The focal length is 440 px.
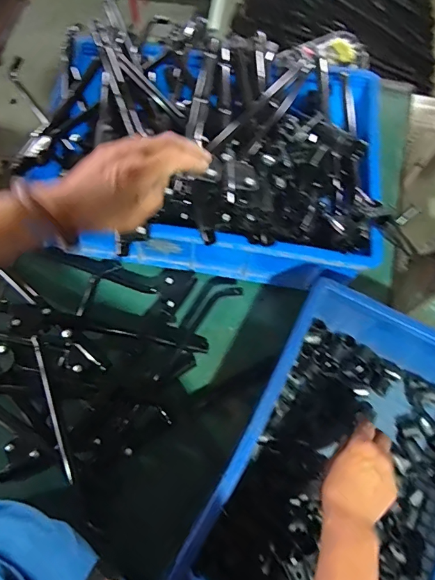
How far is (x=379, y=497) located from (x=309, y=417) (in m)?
0.15

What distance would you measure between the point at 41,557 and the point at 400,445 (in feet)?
1.57

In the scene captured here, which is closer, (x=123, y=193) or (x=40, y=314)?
(x=123, y=193)

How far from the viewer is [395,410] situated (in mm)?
675

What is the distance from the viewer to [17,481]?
62.0 centimetres

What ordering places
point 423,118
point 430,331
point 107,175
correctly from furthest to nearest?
point 423,118
point 430,331
point 107,175

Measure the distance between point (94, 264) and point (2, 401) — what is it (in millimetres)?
252

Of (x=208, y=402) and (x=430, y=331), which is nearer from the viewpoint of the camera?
(x=430, y=331)

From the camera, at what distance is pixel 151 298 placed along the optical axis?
718 millimetres

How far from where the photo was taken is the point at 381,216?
1.803 ft

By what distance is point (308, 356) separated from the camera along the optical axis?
0.68m

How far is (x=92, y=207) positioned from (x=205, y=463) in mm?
419

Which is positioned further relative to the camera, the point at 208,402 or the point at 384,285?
the point at 384,285

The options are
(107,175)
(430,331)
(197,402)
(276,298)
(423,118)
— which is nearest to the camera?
(107,175)

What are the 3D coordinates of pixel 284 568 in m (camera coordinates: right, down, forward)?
(0.081, 0.341, 0.579)

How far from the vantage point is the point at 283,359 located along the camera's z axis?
1.857ft

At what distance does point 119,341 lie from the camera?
2.217ft

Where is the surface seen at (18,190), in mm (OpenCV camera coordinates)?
(-175, -87, 370)

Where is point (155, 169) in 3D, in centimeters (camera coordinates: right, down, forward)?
(-5.4, -10.5, 37.2)

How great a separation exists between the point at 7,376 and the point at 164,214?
330 mm

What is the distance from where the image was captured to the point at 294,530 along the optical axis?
59.8 centimetres

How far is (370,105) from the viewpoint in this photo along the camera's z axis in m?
0.71

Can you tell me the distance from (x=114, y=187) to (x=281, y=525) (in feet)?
1.64
